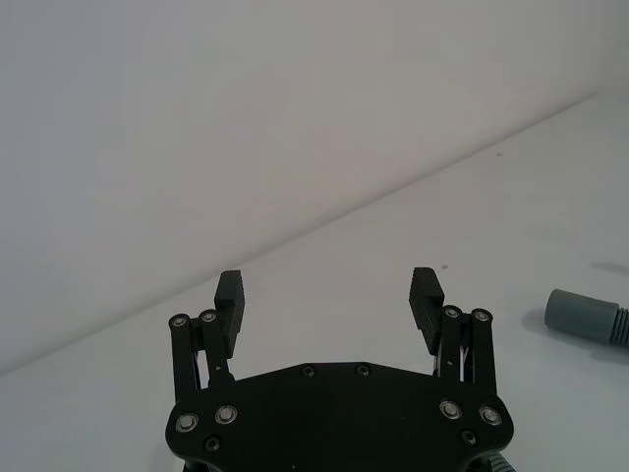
the smooth grey cuff at pixel (582, 315) camera depth = 9.6 inches
pixel (397, 46) camera depth = 15.9 inches
pixel (180, 29) camera depth = 11.2 inches
pixel (430, 180) camera depth = 19.1 inches
pixel (355, 281) camera depth = 13.1 inches
pixel (259, 139) camera depth = 14.2 inches
depth of pixel (330, 46) = 14.2 inches
